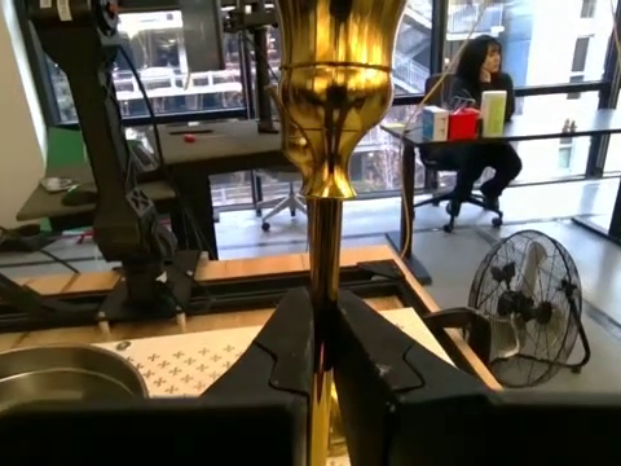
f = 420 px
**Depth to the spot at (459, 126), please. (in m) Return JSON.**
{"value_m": 2.11}

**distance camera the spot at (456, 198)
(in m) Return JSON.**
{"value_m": 3.16}

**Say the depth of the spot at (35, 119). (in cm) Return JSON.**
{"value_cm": 296}

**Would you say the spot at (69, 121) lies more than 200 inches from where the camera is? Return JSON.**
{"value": false}

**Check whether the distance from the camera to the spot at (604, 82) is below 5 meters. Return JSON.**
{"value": true}

